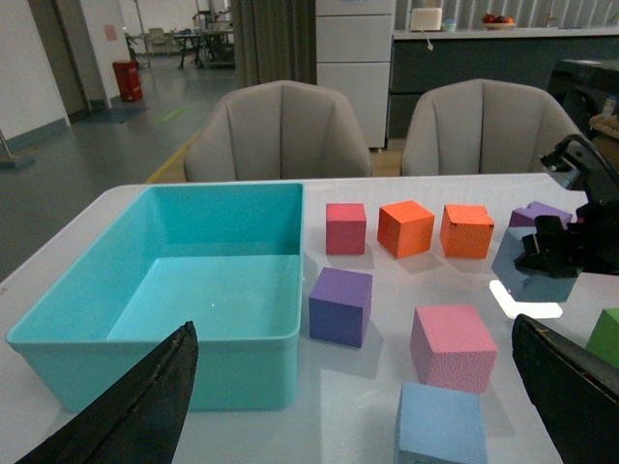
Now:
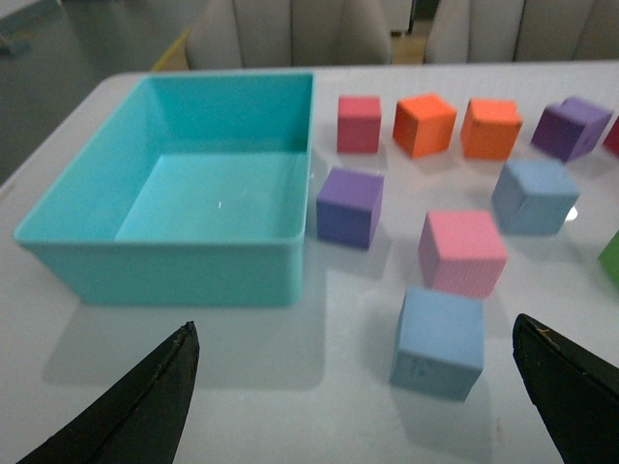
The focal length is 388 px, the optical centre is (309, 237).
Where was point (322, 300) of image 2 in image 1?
[317, 400]
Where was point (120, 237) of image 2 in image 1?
[111, 337]
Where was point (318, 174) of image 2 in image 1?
[309, 275]
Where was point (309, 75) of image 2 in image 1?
[299, 185]
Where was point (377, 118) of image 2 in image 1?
[362, 222]
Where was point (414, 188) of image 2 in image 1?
[401, 286]
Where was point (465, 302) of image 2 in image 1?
[461, 396]
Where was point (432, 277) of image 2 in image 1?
[426, 373]
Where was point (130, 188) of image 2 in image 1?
[125, 290]
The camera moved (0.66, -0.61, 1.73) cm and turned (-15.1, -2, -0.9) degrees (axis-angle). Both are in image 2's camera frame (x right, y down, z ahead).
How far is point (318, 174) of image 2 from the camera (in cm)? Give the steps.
In image 1: (309, 275)
Lens distortion: small
Corrected for the turn = (309, 275) rotated by (15.1, 2, 0.9) degrees = (323, 172)
Parallax in x = 323 - 318 = 5 px, too small to triangulate
Depth by eye ~ 52.7 cm
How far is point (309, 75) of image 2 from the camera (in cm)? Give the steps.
In image 1: (299, 185)
Lens distortion: small
Corrected for the turn = (299, 185) rotated by (15.1, 2, 0.9) degrees = (314, 74)
Parallax in x = 314 - 309 = 5 px, too small to triangulate
Depth by eye ~ 51.4 cm
